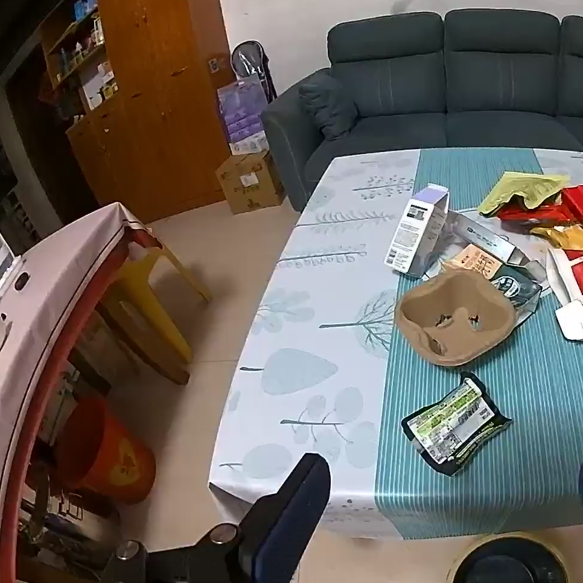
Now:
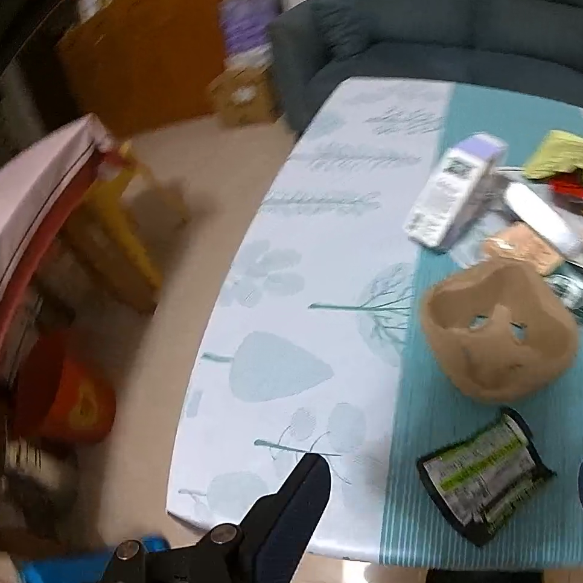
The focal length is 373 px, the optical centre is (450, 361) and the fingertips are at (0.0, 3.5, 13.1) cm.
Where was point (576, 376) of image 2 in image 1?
[526, 349]
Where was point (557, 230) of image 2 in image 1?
[495, 244]
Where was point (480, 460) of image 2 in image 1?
[446, 409]
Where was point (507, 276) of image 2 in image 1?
[457, 281]
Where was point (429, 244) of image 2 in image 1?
[403, 272]
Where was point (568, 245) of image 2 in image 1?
[507, 254]
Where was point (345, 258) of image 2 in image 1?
[343, 292]
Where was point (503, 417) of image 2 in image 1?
[464, 381]
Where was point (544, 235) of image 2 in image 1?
[489, 250]
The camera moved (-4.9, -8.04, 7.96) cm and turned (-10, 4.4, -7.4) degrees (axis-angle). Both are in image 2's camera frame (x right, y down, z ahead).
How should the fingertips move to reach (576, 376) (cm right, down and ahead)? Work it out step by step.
Same point in image 1: (526, 349)
Lens distortion: small
With the camera's turn undone = (526, 349) rotated by (10, -4.4, 7.4) degrees = (503, 292)
Parallax in y = 292 - 376 = -84 px
Pixels from centre = 292 - 361 = -69 px
Depth = (focal length * move down - pixels from centre * move ahead) / parallax = (373 * (-8.04) - (-69) * 7.96) / (-84) = (-2998.92 - (-549.24)) / (-84) = -2449.68 / (-84) = 29.2 cm
Right of the camera ≈ 10.3 cm
Down from the camera ≈ 1.2 cm
From the fingertips = (right, down, depth) - fingertips = (10.3, 1.2, 29.2) - (0.0, 3.5, 13.1) = (10.3, -2.3, 16.1) cm
Would closing now pinch that exact spot? no
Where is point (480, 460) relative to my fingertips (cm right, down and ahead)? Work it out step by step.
Same point in image 1: (446, 409)
Lens distortion: small
With the camera's turn undone = (446, 409) rotated by (10, -4.4, 7.4) degrees = (415, 341)
Parallax in y = 341 - 460 = -119 px
Pixels from centre = 341 - 361 = -20 px
Depth = (focal length * move down - pixels from centre * move ahead) / parallax = (373 * (-8.04) - (-20) * 7.96) / (-119) = (-2998.92 - (-159.2)) / (-119) = -2839.72 / (-119) = 23.9 cm
Right of the camera ≈ 2.0 cm
Down from the camera ≈ 6.5 cm
From the fingertips = (right, down, depth) - fingertips = (2.0, 6.5, 23.9) - (0.0, 3.5, 13.1) = (2.0, 3.0, 10.8) cm
Would closing now pinch that exact spot? no
